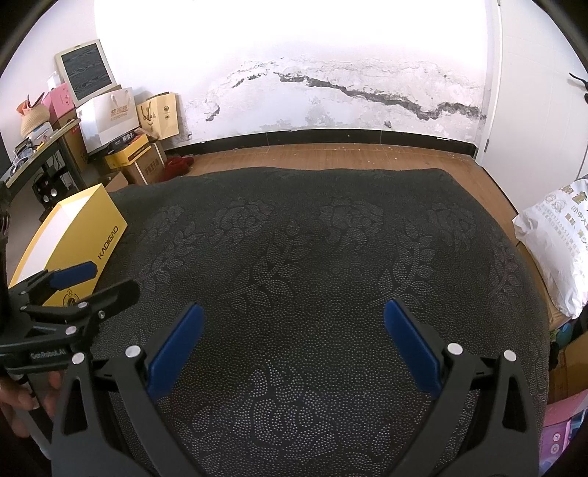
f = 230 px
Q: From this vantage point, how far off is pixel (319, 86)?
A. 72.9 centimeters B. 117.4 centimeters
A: B
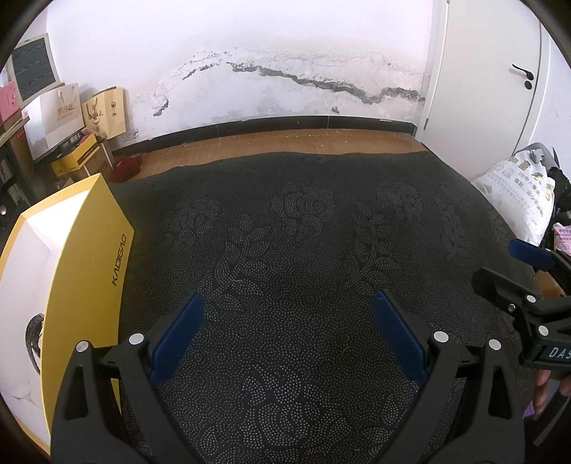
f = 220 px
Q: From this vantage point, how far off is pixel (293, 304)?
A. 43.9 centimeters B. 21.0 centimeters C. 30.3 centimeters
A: B
